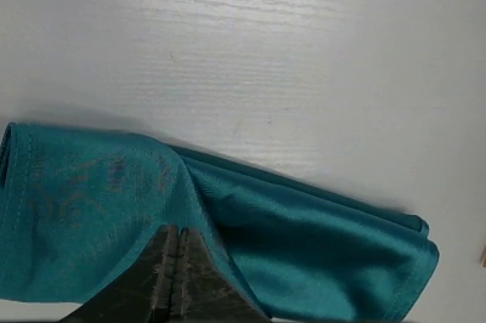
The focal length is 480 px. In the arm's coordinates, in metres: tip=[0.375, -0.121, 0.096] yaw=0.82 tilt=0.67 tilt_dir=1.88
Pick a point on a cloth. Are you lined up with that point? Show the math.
Cloth: at (78, 197)
Spot straight below the gripper: (135, 182)
Offset right in the picture ≈ -0.024 m
Offset up in the picture ≈ -0.003 m
Picture right, in the arm's axes = (cos(yaw), sin(yaw)) = (cos(0.82), sin(0.82)) = (0.682, 0.731)
Picture up, in the arm's axes = (-sin(yaw), cos(yaw)) = (-0.731, 0.682)
Move = offset right × picture right + offset up × picture up = -0.024 × (0.682, 0.731) + (-0.003) × (-0.731, 0.682) = (-0.014, -0.020) m
Target = tip + move = (0.375, -0.121) + (-0.014, -0.020) = (0.361, -0.141) m
Length of the move = √((-0.014)² + (-0.020)²) = 0.024 m
Lined up (within 0.02 m)? 0.024 ≥ 0.02, so no
